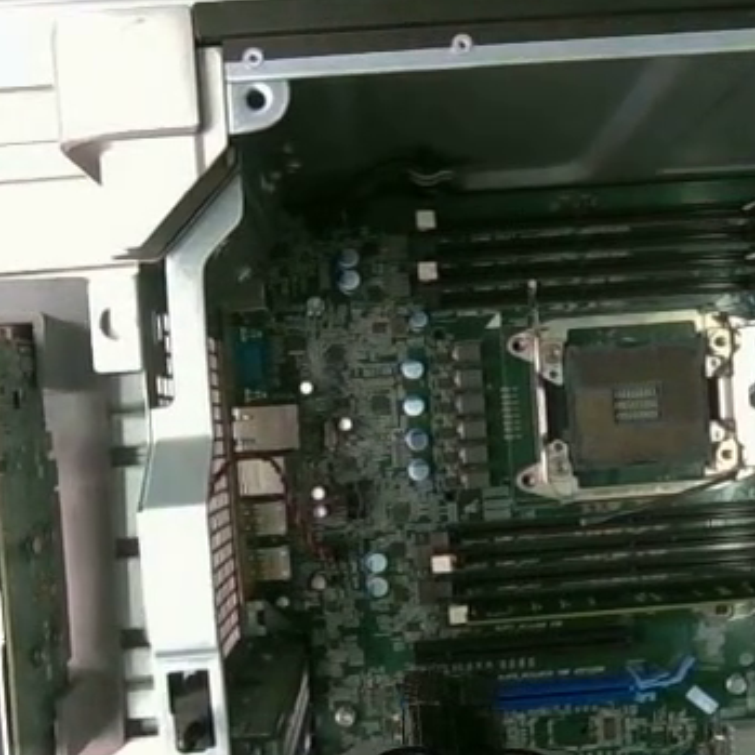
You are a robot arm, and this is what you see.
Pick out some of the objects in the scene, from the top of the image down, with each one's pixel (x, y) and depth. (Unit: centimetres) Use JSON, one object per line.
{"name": "blue plastic part", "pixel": [252, 355], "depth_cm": 34.4}
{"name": "blue plastic part", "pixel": [632, 686], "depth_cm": 34.8}

